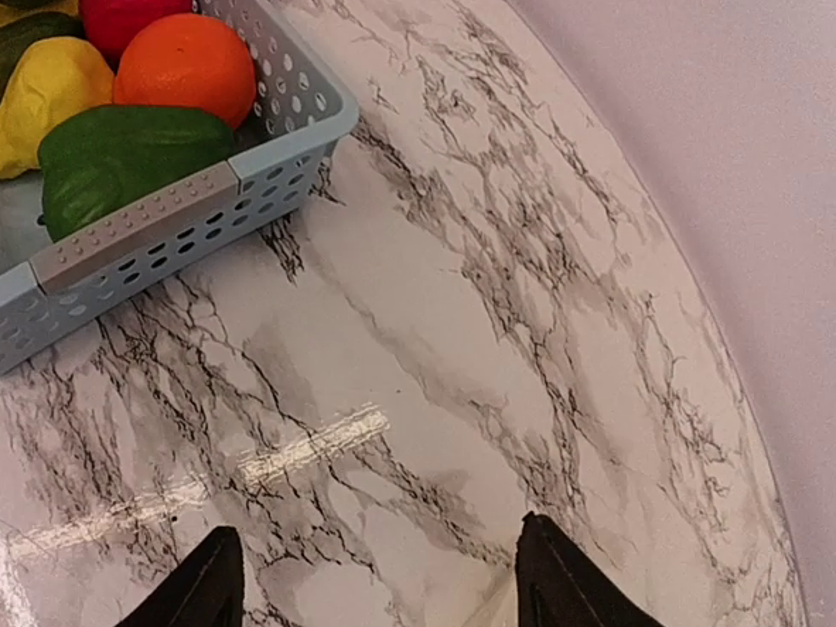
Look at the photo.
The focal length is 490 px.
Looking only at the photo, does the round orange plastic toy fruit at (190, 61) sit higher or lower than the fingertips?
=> Higher
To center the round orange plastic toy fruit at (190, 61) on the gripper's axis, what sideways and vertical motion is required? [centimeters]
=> 8.4 to the left, 10.3 up
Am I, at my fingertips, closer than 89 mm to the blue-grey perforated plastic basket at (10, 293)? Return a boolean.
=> False
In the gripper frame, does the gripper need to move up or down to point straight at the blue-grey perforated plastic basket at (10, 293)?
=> up
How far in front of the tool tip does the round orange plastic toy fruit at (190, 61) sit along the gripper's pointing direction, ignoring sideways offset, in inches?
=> 6.5
